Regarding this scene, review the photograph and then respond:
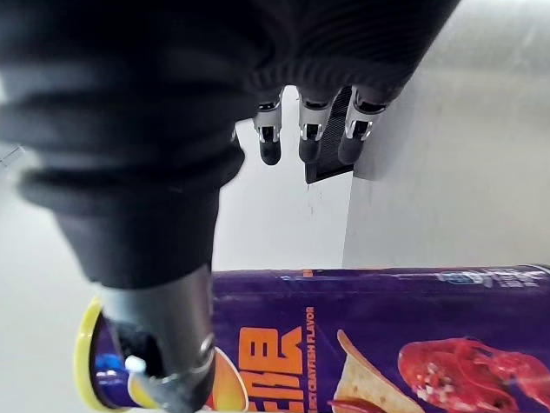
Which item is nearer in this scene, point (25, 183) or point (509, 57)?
point (25, 183)

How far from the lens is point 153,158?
0.047m

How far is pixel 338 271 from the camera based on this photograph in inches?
4.61

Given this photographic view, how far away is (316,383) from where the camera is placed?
9.3cm

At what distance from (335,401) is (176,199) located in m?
0.090

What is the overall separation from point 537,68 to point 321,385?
0.816ft

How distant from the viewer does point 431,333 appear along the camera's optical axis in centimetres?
9.3

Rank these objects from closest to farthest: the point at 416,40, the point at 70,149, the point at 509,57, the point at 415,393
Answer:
the point at 70,149 → the point at 416,40 → the point at 415,393 → the point at 509,57

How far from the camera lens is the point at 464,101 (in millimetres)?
233

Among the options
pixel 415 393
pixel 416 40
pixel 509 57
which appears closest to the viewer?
pixel 416 40

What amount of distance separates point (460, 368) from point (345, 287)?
0.145 feet

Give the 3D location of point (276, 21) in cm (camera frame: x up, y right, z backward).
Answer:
(3.5, 0.0, -5.1)

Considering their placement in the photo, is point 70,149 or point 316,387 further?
point 316,387

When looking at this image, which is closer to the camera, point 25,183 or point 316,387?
point 25,183

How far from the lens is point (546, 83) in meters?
0.181

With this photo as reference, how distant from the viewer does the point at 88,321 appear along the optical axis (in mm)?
102

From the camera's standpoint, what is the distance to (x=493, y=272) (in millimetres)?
108

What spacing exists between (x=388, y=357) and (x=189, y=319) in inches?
2.82

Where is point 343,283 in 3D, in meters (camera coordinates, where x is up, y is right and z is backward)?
(-0.032, 0.029, -0.109)

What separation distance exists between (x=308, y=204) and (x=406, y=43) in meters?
0.655

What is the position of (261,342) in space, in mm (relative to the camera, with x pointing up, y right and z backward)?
(-51, -5, -97)

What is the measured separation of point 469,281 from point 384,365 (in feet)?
0.157

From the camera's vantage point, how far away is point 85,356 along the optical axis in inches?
3.86
